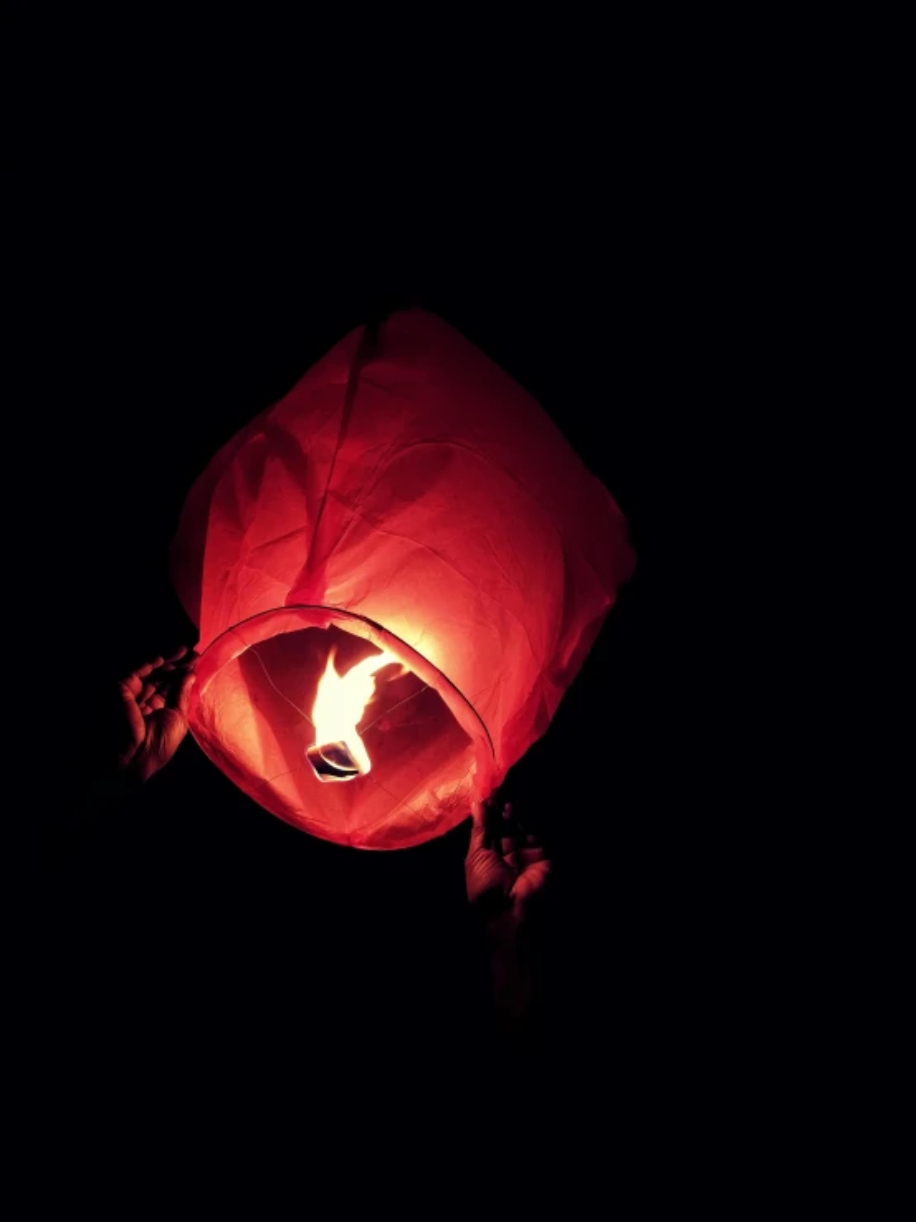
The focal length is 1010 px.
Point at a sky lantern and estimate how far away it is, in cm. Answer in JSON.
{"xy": [391, 587], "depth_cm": 118.4}
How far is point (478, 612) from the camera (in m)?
1.202
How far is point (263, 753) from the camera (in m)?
1.441
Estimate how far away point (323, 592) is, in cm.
116.0
